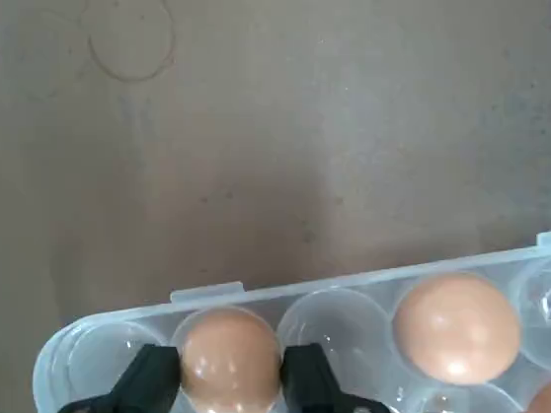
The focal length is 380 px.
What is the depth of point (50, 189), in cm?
19.0
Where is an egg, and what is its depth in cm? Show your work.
Pixel: (455, 324)
Opposite edges: (420, 368), (498, 290)
Size in the image = sqrt((498 - 420)^2 + (368 - 290)^2) = 110 px
Physical size ≈ 4.1 cm
Depth = focal length * physical size / size in the image = 380 * 4.1 / 110 = 14.2 cm
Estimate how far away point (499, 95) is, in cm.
16.7
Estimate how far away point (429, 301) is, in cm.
14.1
